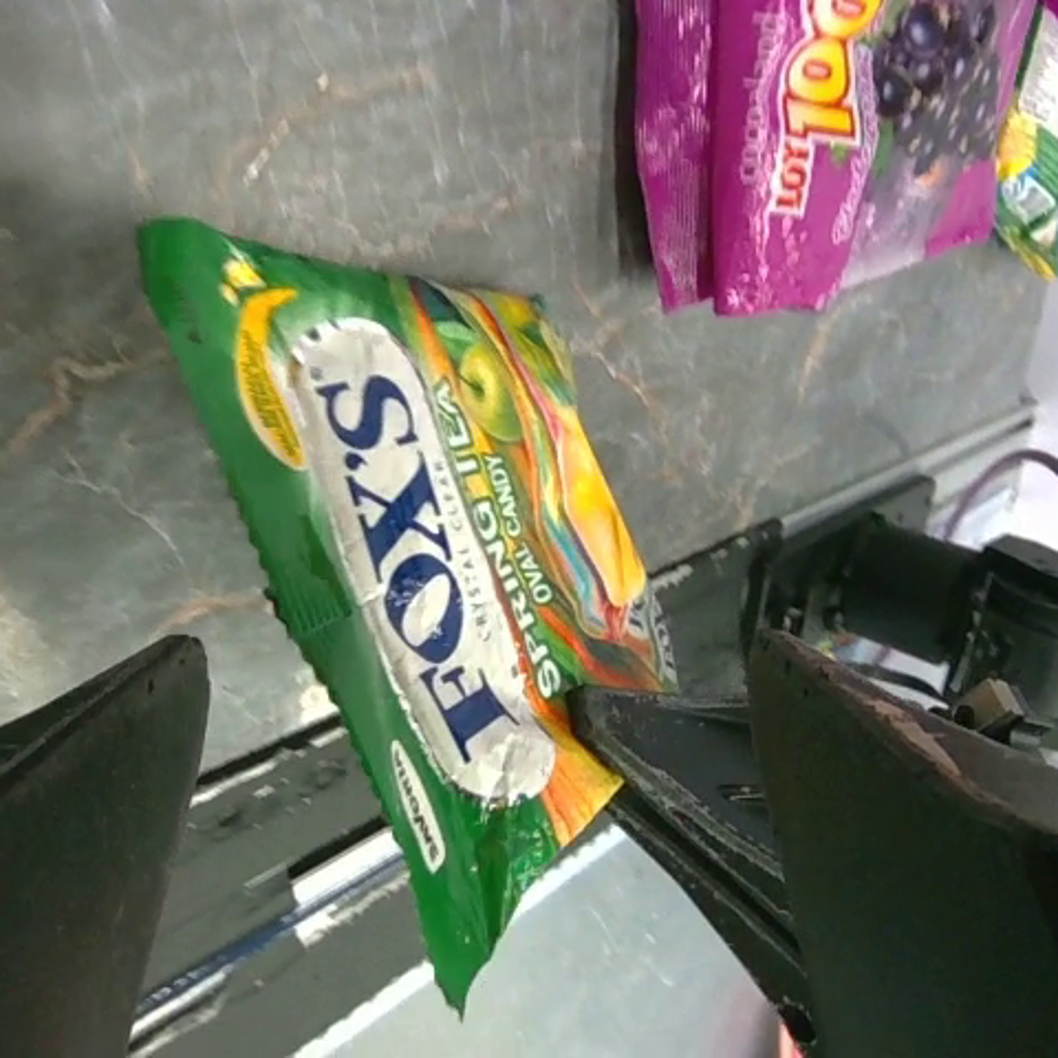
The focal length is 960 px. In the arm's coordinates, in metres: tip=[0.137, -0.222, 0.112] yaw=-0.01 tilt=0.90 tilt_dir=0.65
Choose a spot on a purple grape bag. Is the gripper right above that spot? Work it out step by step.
Purple grape bag: at (862, 87)
Spot straight below the gripper: (333, 582)
Error right in the image ≈ 0.202 m
Error up in the image ≈ 0.089 m
Image right, in the arm's axes = (cos(yaw), sin(yaw)) = (cos(-0.01), sin(-0.01)) = (1.000, -0.010)
Image up, in the arm's axes = (-sin(yaw), cos(yaw)) = (0.010, 1.000)
Move = error right × image right + error up × image up = 0.202 × (1.000, -0.010) + 0.089 × (0.010, 1.000) = (0.203, 0.087) m
Target = tip + move = (0.137, -0.222) + (0.203, 0.087) = (0.340, -0.135) m
Length of the move = √(0.203² + 0.087²) = 0.221 m
Lined up (within 0.02 m)? 0.221 ≥ 0.02, so no
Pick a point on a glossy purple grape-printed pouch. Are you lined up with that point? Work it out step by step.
Glossy purple grape-printed pouch: at (679, 276)
Spot straight below the gripper: (333, 582)
Error right in the image ≈ 0.169 m
Error up in the image ≈ 0.035 m
Image right, in the arm's axes = (cos(yaw), sin(yaw)) = (cos(-0.01), sin(-0.01)) = (1.000, -0.010)
Image up, in the arm's axes = (-sin(yaw), cos(yaw)) = (0.010, 1.000)
Move = error right × image right + error up × image up = 0.169 × (1.000, -0.010) + 0.035 × (0.010, 1.000) = (0.169, 0.033) m
Target = tip + move = (0.137, -0.222) + (0.169, 0.033) = (0.306, -0.189) m
Length of the move = √(0.169² + 0.033²) = 0.172 m
Lined up (within 0.02 m)? 0.172 ≥ 0.02, so no
